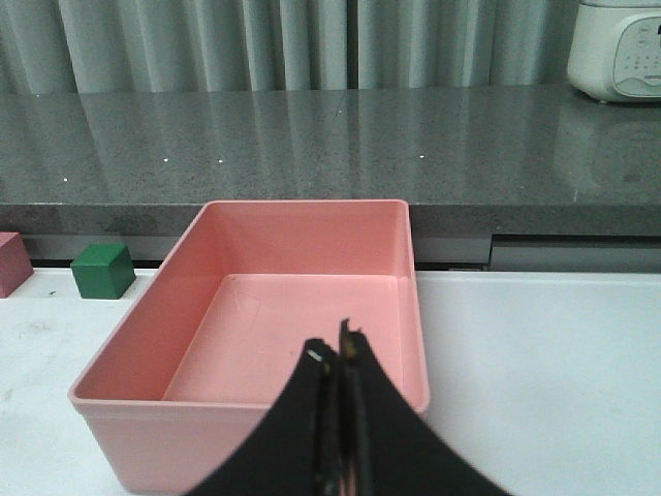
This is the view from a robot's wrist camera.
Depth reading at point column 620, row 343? 50.9 centimeters.
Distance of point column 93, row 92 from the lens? 120.7 centimeters.
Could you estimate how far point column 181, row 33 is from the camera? 117.2 centimeters.
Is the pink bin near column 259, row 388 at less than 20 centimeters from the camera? No.
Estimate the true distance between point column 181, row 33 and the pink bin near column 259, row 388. 96.3 centimeters.
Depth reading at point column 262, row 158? 75.6 centimeters.
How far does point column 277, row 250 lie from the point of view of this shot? 62.3 centimeters.
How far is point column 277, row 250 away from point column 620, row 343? 38.0 centimeters.
